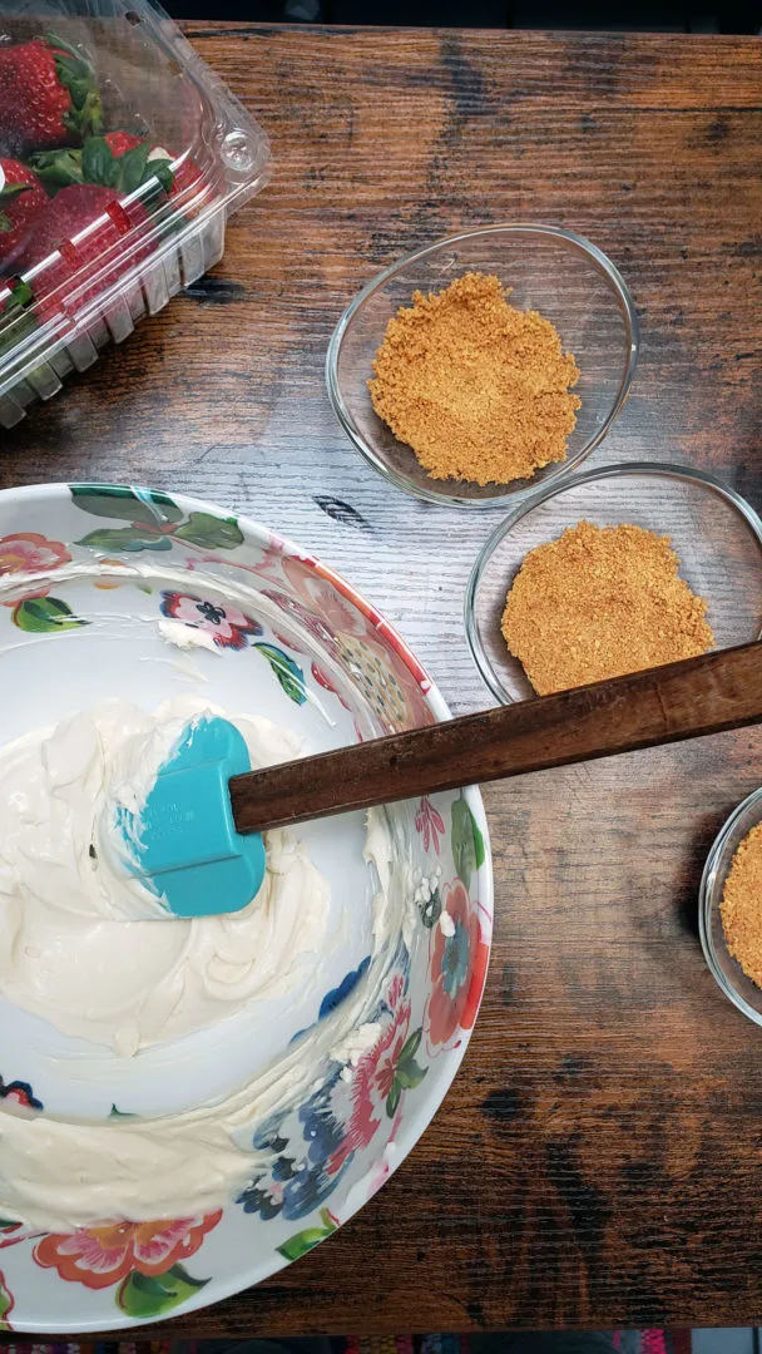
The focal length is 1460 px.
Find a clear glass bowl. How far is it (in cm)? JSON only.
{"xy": [535, 287], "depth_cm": 46.9}
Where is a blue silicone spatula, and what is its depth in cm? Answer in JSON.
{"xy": [196, 828], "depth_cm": 41.1}
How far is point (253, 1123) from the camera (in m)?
0.430
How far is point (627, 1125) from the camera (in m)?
0.453
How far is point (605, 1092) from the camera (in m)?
0.452
